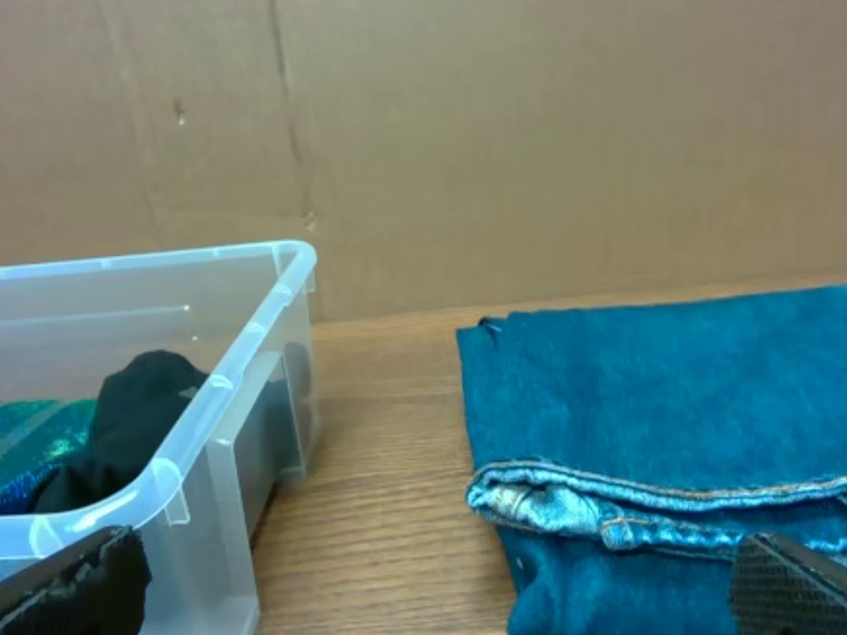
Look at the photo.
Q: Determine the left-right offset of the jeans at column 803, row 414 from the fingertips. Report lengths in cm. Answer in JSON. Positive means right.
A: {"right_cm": 19}
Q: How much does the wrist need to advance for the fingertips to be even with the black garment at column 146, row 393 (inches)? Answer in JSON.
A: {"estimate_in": 10}
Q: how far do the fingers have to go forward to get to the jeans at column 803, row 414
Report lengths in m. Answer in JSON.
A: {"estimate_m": 0.21}
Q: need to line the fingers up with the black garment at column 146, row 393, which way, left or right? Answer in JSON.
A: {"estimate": "left"}
